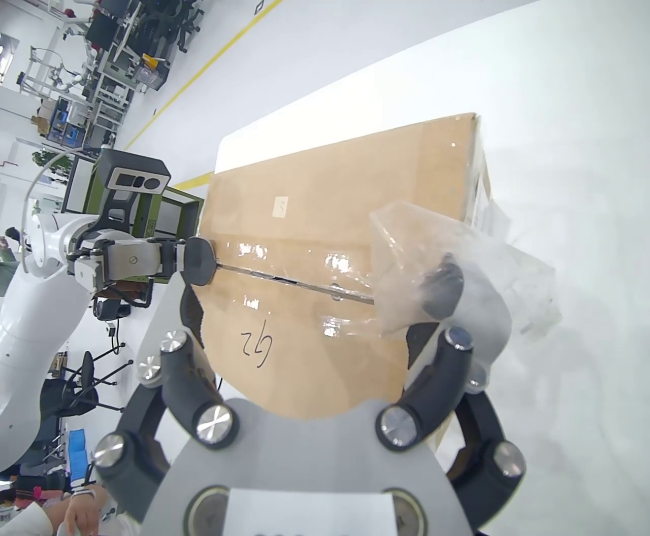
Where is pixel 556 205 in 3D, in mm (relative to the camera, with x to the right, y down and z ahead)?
(240, -51, 217)

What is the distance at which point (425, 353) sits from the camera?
0.076 meters

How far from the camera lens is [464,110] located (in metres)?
0.282

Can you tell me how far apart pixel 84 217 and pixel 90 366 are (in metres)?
3.243

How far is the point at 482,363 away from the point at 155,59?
18.847 feet

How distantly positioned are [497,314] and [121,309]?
3.607 metres

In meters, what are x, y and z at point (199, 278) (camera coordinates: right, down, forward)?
(-0.140, 0.026, 0.296)

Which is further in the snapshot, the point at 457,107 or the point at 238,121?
the point at 238,121

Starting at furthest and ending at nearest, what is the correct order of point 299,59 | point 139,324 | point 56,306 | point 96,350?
point 96,350 > point 139,324 > point 299,59 > point 56,306

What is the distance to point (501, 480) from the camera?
51mm

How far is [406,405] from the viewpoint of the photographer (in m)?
0.061

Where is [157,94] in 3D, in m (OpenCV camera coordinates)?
(-2.733, -2.860, 4.066)

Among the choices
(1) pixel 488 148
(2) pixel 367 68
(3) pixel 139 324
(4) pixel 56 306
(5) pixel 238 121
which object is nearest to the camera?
(1) pixel 488 148

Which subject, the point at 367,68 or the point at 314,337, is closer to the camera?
the point at 314,337

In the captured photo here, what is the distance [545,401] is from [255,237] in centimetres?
33.0

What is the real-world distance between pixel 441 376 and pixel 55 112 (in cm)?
722.2

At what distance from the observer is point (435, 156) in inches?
5.57

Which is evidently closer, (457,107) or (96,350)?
(457,107)

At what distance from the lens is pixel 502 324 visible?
0.238ft

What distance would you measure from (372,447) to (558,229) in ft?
0.940

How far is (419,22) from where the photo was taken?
105.2cm

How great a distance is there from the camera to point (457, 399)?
6.1 centimetres

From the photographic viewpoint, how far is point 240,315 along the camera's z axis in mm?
253
